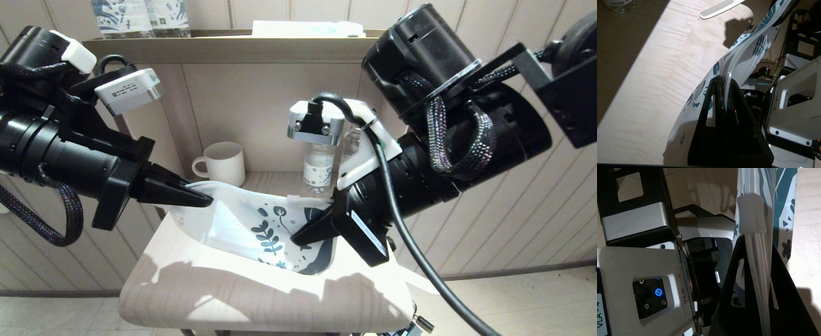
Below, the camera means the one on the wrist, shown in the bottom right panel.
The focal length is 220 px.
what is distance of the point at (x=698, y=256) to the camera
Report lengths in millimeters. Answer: 880 mm
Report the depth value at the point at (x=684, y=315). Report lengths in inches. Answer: 16.9 in
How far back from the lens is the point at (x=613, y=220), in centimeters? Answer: 50.1 cm
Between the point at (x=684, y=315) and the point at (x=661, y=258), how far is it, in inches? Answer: 4.7 in
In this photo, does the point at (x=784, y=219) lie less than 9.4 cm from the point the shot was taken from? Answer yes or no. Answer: No
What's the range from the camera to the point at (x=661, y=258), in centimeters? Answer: 39.3 cm
